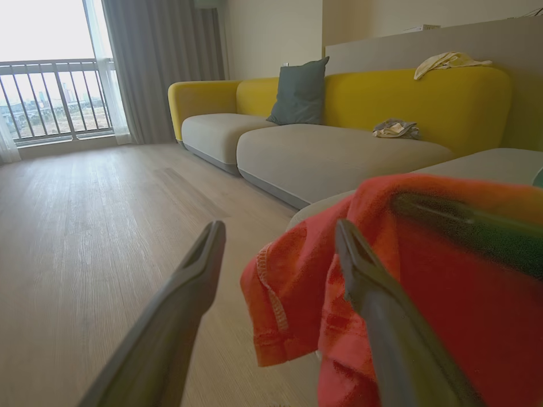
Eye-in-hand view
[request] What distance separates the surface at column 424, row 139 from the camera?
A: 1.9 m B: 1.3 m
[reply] B
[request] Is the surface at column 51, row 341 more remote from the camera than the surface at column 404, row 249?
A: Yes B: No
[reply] A
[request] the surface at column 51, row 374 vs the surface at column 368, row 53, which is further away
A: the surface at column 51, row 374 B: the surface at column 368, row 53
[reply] B
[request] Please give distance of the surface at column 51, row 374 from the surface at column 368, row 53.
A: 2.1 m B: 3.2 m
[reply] A
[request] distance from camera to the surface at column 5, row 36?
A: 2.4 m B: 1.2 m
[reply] A
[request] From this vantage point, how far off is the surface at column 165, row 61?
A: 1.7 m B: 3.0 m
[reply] B
